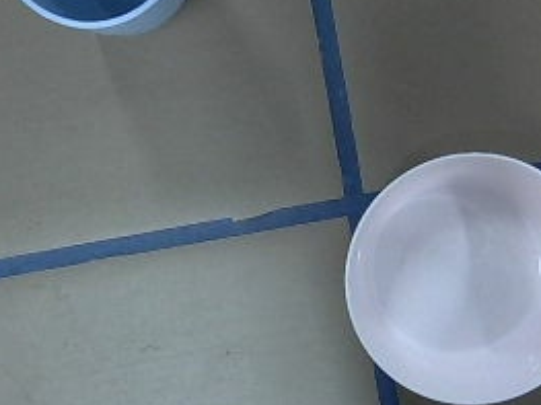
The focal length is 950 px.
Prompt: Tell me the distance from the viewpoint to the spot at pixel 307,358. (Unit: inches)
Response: 19.5 in

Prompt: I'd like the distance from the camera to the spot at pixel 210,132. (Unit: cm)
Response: 49.1 cm

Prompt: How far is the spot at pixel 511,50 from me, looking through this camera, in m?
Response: 0.484 m

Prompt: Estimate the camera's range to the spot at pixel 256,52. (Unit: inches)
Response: 19.2 in

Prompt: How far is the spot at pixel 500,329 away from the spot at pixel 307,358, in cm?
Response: 10.1 cm

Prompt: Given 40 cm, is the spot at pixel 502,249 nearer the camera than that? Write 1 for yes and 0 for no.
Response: 0

